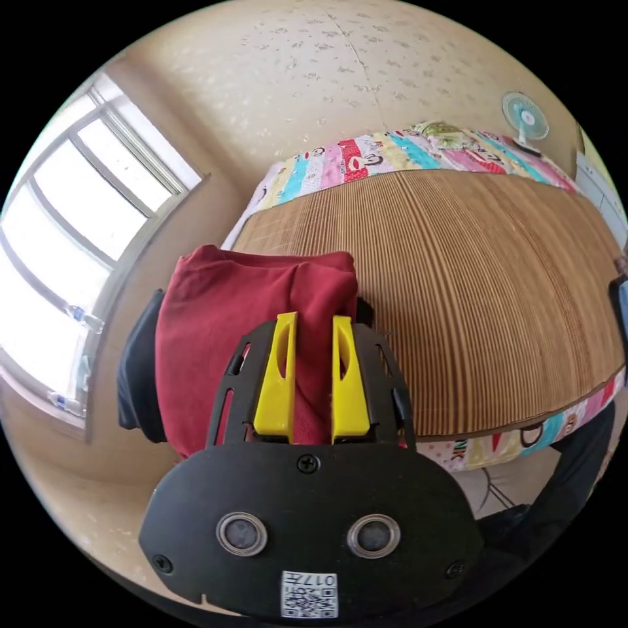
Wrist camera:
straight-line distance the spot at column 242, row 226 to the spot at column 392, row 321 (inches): 35.6
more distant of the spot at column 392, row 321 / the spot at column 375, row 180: spot at column 375, row 180
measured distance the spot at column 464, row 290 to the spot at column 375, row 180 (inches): 23.3
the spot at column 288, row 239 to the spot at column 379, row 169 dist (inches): 21.9
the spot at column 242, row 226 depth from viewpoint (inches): 34.0
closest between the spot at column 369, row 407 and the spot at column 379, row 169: spot at column 369, row 407
